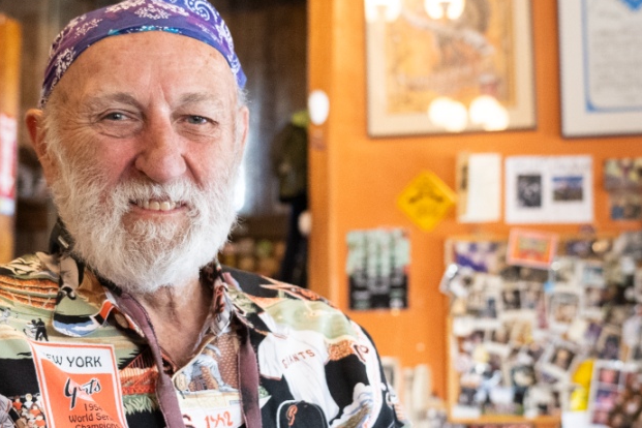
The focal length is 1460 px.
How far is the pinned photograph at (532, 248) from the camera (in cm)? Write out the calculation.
Opposite edges: (507, 244), (555, 251)
True span ≈ 18.7 cm
Span in pixels = √((555 - 507)² + (251 - 244)²) = 49 px
Depth = focal length · true span / span in pixels = 1460 · 18.7 / 49 = 557.2 cm
